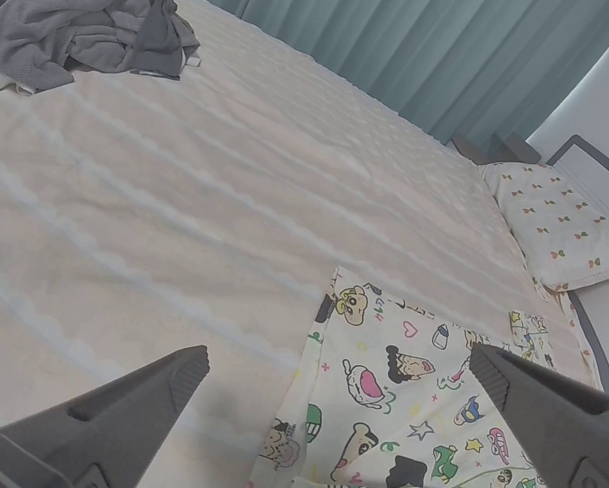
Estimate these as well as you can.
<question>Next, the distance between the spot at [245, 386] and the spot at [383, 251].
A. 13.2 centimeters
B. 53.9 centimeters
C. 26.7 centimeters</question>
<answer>C. 26.7 centimeters</answer>
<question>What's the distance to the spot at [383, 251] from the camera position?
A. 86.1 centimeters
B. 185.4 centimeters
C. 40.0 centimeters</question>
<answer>C. 40.0 centimeters</answer>
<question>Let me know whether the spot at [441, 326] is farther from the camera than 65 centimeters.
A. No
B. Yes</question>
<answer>A. No</answer>
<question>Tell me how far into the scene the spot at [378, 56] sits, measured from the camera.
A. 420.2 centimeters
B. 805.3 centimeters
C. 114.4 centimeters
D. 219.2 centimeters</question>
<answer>C. 114.4 centimeters</answer>
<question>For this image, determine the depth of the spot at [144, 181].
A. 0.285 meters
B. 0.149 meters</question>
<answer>A. 0.285 meters</answer>
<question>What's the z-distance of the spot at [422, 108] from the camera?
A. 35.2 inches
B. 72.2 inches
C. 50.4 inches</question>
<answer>C. 50.4 inches</answer>
